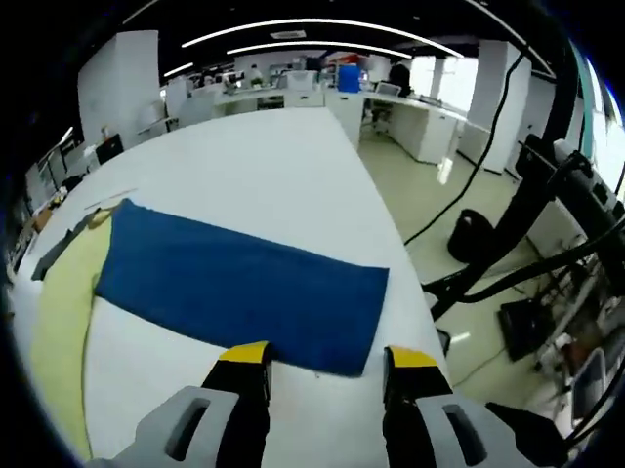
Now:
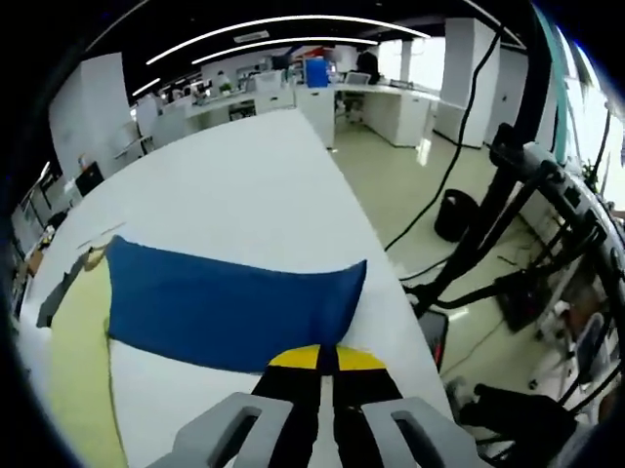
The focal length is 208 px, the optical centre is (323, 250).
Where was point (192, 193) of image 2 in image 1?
[212, 170]
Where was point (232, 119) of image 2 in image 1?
[261, 110]
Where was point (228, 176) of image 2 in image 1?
[251, 158]
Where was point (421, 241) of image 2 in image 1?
[433, 258]
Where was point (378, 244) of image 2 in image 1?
[401, 240]
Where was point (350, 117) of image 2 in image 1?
[376, 127]
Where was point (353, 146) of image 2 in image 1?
[375, 156]
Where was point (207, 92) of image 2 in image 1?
[238, 83]
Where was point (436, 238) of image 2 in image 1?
[447, 257]
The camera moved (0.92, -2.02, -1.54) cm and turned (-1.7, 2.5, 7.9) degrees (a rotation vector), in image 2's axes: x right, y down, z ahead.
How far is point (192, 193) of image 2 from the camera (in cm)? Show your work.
In image 1: (212, 170)
Lens distortion: too large to triangulate
Depth by eye ≈ 32.6 cm
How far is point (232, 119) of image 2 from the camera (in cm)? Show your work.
In image 1: (261, 110)
Lens distortion: too large to triangulate
Depth by eye ≈ 341.4 cm
